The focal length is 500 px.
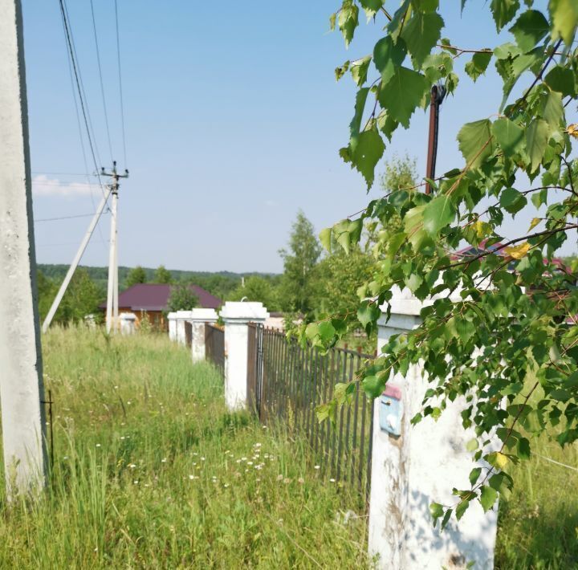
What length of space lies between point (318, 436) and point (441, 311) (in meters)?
2.98

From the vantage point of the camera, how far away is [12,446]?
11.1 ft

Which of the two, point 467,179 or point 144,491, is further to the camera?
point 144,491

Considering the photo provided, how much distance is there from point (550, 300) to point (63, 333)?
12.0 m

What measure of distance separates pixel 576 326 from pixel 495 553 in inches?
87.1

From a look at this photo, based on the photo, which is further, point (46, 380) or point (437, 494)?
point (46, 380)

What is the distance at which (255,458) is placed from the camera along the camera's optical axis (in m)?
4.14

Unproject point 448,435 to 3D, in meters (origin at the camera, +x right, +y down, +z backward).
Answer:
(0.81, 0.77, -2.55)

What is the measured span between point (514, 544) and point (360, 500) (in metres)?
0.98

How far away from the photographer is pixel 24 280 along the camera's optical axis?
3334 mm

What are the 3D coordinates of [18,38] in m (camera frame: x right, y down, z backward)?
(-1.76, -1.60, -3.27)

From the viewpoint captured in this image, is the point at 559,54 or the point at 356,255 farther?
the point at 356,255

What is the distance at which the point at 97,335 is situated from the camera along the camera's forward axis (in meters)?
11.4

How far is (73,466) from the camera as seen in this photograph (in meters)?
3.22

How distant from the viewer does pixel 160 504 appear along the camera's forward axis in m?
3.37

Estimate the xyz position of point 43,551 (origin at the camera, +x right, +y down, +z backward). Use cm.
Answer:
(-134, 145, -274)

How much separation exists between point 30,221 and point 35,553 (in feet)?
6.68

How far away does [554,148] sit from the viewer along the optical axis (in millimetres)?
1639

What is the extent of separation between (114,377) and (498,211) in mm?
6481

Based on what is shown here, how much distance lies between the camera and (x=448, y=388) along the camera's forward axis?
7.15ft

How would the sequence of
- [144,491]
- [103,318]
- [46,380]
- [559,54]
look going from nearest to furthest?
[559,54] → [144,491] → [46,380] → [103,318]

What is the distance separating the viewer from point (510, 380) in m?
1.99

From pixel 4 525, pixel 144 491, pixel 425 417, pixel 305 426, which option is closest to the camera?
pixel 425 417
